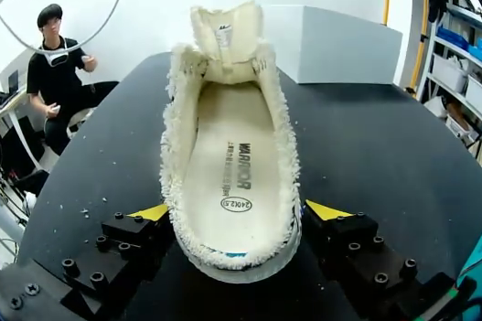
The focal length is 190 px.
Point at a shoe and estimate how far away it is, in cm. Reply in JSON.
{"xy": [229, 152], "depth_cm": 12.0}
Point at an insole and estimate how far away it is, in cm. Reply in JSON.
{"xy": [231, 185], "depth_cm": 10.6}
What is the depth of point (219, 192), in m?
0.10
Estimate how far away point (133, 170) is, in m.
0.17
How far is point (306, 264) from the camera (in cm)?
9.9
